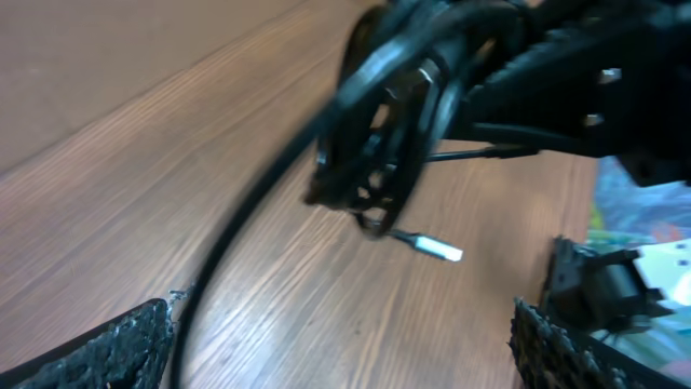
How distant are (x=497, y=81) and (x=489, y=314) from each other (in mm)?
462

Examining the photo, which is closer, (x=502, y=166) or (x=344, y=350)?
(x=344, y=350)

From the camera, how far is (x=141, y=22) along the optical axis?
0.543 meters

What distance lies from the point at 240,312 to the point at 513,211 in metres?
0.496

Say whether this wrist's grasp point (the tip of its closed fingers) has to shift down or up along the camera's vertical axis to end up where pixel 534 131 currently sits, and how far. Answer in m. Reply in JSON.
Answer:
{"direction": "up", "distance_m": 0.061}

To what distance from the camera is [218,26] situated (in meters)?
0.690

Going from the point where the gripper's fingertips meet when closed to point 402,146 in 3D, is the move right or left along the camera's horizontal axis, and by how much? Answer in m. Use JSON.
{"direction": "right", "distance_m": 0.018}

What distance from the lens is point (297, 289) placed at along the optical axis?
0.475m

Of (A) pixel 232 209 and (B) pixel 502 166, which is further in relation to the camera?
(B) pixel 502 166

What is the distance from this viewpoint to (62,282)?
0.420 meters

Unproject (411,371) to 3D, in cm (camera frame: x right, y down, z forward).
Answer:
(8.3, 22.5, 44.6)

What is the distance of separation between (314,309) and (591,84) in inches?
16.05

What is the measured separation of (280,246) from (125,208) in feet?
0.730

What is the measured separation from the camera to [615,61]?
12.0 centimetres

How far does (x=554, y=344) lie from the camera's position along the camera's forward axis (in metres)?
0.077

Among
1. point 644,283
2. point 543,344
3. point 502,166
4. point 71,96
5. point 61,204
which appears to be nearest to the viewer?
point 543,344

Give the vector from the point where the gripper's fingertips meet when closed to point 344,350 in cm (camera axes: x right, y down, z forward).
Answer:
(-0.1, 16.4, 34.9)

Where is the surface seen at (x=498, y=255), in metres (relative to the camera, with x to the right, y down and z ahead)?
(0.250, 0.100, 0.577)

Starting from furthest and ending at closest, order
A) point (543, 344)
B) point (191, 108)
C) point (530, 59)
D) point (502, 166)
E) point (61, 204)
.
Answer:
point (502, 166) > point (191, 108) > point (61, 204) > point (530, 59) > point (543, 344)

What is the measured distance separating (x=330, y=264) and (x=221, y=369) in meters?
0.189

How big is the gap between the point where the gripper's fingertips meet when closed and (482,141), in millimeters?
104

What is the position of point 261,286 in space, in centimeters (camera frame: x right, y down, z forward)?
(-11.3, 12.2, 46.7)

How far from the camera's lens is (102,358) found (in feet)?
0.223

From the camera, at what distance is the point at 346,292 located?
488 millimetres

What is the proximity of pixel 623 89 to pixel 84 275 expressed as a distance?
1.770 ft

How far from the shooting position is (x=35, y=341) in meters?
0.381

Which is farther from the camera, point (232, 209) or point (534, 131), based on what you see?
point (232, 209)
